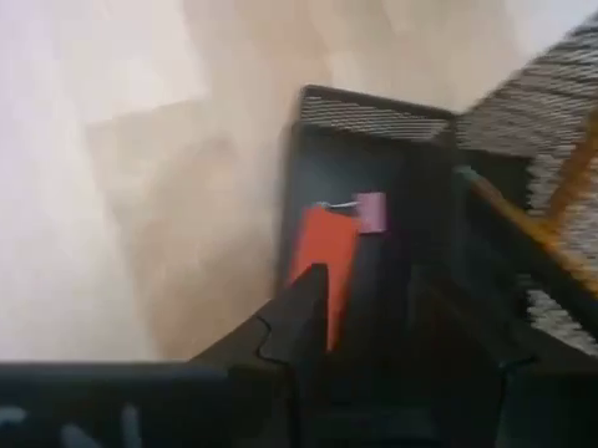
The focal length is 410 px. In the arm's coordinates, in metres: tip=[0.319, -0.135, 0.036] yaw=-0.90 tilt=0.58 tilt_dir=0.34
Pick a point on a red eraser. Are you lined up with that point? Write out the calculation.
Red eraser: pixel (322, 254)
Spot straight below the gripper: (345, 291)
Gap right in the picture ≈ -0.008 m
Gap up in the picture ≈ 0.012 m
Picture right, in the arm's axes = (cos(yaw), sin(yaw)) = (cos(-0.90), sin(-0.90)) = (0.622, -0.783)
Picture up, in the arm's axes = (-sin(yaw), cos(yaw)) = (0.783, 0.622)
Move = gap right × picture right + gap up × picture up = -0.008 × (0.622, -0.783) + 0.012 × (0.783, 0.622) = (0.004, 0.014) m
Target = tip + move = (0.319, -0.135) + (0.004, 0.014) = (0.323, -0.121) m
Distance to move = √(0.004² + 0.014²) = 0.015 m
Lined up (within 0.02 m)? 0.015 < 0.02, so yes
